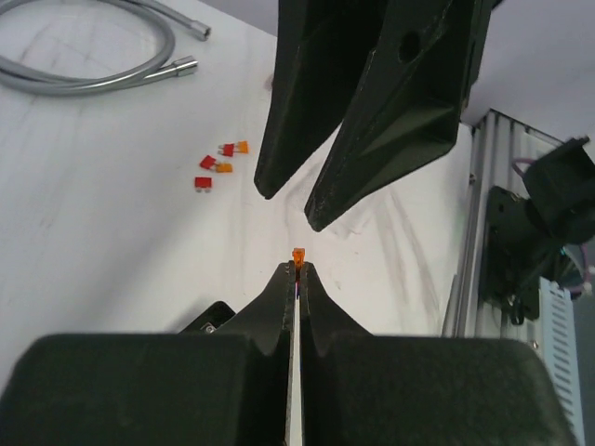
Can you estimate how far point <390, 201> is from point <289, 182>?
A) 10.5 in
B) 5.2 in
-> B)
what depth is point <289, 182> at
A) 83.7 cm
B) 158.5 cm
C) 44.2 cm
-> C)
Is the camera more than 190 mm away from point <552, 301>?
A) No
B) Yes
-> B)
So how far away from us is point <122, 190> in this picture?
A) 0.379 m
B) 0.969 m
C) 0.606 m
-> A)
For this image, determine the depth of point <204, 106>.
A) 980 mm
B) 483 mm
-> B)
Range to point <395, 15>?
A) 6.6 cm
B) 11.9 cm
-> B)
